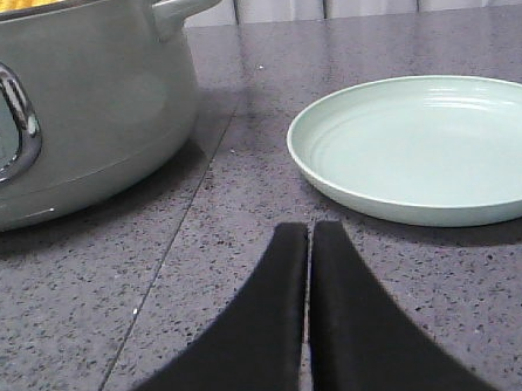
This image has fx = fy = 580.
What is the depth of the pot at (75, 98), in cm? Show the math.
Actual span ≈ 12.0 cm
Edge pixels: (48, 5), (104, 199)
Apparent span = √((104 - 48)² + (199 - 5)²) = 202 px
Distance = focal length · actual span / apparent span = 580 · 12.0 / 202 = 34.5 cm
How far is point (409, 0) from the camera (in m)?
0.797
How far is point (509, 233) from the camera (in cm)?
31.6
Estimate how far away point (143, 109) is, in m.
0.361
